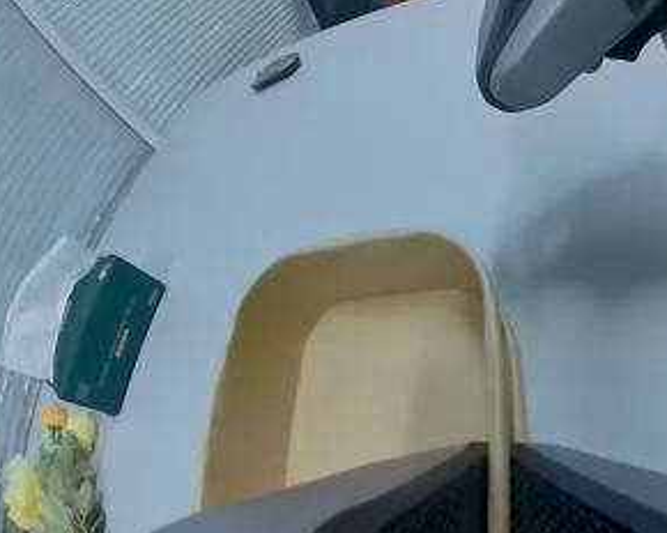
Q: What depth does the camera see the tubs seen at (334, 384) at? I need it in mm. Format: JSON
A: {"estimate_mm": 163}
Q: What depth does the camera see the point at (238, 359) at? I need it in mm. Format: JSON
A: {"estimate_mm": 167}
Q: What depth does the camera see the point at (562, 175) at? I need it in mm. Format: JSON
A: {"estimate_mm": 195}
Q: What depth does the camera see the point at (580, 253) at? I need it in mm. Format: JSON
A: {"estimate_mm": 163}
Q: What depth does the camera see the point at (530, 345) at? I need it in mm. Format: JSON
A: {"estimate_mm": 159}
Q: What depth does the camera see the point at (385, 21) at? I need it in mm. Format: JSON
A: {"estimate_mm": 514}
